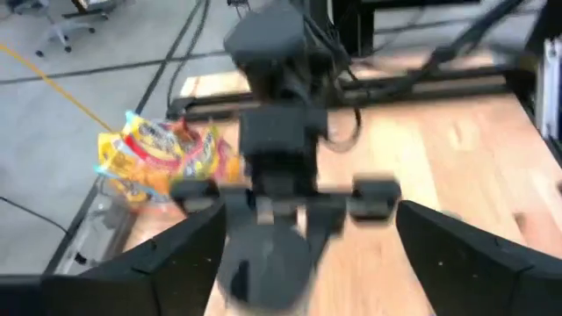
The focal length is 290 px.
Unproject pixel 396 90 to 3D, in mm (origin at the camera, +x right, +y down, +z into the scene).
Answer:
(223, -137, 558)

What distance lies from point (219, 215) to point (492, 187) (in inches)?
18.83

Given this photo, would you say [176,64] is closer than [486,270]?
No

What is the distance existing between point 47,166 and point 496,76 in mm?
2529

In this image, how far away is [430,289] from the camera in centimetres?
8.7

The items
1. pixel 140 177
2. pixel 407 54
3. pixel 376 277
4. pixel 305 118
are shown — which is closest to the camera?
pixel 305 118

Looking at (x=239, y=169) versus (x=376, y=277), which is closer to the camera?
(x=376, y=277)

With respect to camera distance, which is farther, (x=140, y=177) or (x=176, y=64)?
(x=176, y=64)

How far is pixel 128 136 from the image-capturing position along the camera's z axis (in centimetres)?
43.6

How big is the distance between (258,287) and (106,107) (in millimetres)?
2586

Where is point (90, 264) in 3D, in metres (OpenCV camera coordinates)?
(-0.292, 0.158, 0.426)

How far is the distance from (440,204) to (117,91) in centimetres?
263.9

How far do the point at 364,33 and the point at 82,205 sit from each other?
1.793 metres

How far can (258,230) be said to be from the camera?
191 millimetres

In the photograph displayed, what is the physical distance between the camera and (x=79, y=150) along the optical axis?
2.008 metres

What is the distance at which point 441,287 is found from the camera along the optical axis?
8.1 centimetres

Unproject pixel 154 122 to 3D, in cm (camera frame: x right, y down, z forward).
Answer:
(-21.6, -6.4, 47.6)

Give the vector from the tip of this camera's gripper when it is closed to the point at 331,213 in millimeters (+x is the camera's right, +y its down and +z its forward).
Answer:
(25, 20, 98)

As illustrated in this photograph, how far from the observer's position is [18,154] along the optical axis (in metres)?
2.141

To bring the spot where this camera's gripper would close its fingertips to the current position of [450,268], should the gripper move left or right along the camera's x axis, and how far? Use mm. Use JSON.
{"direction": "right", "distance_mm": 36}

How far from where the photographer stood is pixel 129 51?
9.198ft

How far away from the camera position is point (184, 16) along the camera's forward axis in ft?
10.016

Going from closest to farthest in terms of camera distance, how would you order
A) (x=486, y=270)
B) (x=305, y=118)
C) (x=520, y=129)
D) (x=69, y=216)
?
(x=486, y=270)
(x=305, y=118)
(x=520, y=129)
(x=69, y=216)

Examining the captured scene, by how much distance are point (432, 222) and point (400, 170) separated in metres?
0.426

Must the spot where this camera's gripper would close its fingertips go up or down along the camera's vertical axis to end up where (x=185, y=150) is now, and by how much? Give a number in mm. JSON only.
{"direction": "up", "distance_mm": 36}

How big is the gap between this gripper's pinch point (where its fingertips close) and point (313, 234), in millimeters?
102

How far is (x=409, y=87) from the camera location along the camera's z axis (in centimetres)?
55.3
